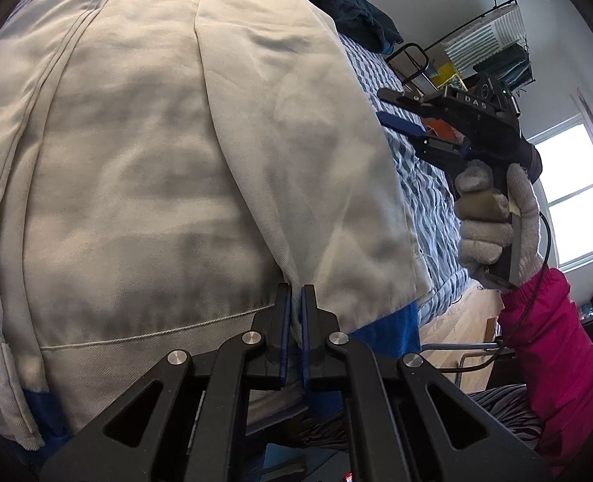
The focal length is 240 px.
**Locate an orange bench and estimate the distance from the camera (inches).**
No orange bench in view

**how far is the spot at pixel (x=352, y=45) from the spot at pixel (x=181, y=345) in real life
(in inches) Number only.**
20.6

